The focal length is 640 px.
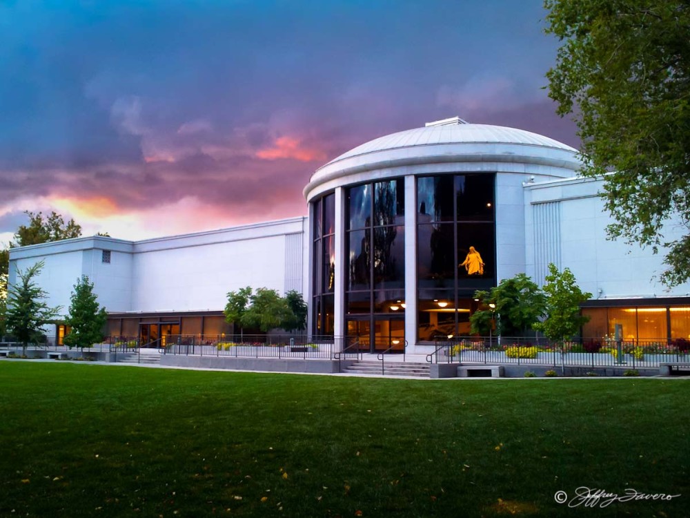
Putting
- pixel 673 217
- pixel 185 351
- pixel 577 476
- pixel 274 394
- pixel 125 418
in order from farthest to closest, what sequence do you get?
pixel 185 351, pixel 673 217, pixel 274 394, pixel 125 418, pixel 577 476

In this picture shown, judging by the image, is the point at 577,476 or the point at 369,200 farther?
the point at 369,200

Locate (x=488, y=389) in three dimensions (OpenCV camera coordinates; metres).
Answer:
(4.26, 3.89, 18.97)

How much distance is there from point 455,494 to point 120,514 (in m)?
4.13

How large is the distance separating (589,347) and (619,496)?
21394mm

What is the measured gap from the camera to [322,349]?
38.5 meters

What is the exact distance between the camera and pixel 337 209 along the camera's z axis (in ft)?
139

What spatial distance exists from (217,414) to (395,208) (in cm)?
2689

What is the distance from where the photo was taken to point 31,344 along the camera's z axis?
5472 centimetres

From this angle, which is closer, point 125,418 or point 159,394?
point 125,418

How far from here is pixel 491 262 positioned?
1480 inches

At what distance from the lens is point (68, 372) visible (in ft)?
91.1

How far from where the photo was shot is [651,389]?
17.8m

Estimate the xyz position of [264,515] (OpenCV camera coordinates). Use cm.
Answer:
(-95, 302, 750)

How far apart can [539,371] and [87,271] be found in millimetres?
48106

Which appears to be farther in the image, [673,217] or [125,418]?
[673,217]

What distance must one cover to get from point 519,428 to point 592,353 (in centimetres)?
1573

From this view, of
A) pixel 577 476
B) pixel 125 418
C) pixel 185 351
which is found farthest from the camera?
pixel 185 351

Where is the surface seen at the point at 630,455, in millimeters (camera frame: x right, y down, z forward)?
(4470, 3076, 9984)

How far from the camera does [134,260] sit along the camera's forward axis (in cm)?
6384

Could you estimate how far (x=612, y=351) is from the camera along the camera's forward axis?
2644 centimetres

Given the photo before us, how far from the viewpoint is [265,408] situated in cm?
1512

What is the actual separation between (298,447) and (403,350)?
1067 inches
